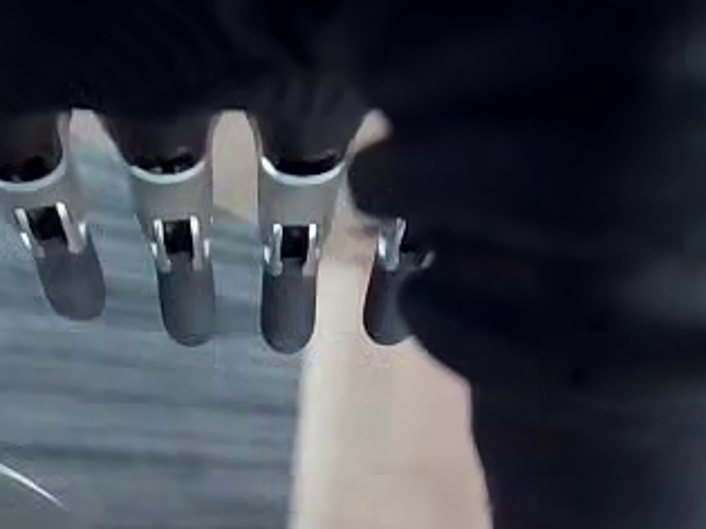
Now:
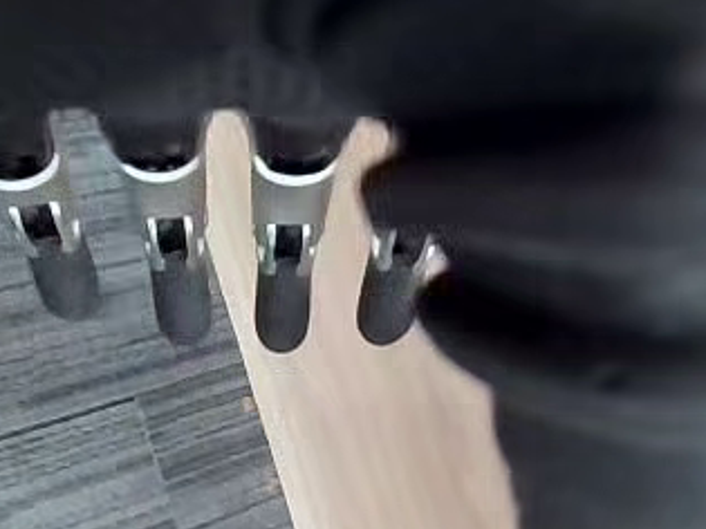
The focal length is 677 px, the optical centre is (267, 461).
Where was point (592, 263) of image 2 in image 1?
on the gripper
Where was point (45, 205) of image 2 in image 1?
on the gripper
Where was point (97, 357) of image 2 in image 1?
[159, 511]
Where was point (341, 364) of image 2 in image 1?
out of view
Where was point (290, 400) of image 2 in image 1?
out of view
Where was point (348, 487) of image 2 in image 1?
out of view
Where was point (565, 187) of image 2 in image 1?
on the gripper
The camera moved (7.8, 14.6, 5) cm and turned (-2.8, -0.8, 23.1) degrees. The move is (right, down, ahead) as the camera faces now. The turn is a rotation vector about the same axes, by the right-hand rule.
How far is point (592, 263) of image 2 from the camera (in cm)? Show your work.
In image 1: it moves with the camera, so can't triangulate
Depth ≈ 4.3 cm
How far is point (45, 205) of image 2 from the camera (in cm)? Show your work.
In image 1: it moves with the camera, so can't triangulate
Depth ≈ 12.1 cm
